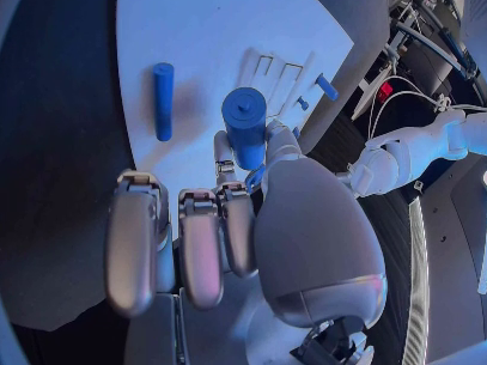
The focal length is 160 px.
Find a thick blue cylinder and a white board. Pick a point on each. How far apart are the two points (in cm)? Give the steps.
Thick blue cylinder: at (163, 72), depth ≈ 8.3 cm
White board: at (187, 12), depth ≈ 7.6 cm
Difference across the image ≈ 3.4 cm
Depth difference = 8.3 - 7.6 = 0.7 cm
Distance = √(difference across the image² + depth difference²) = √(3.4² + 0.7²) = 3.5 cm
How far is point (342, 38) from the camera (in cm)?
23.3
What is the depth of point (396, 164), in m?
0.276
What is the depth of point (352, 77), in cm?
44.5
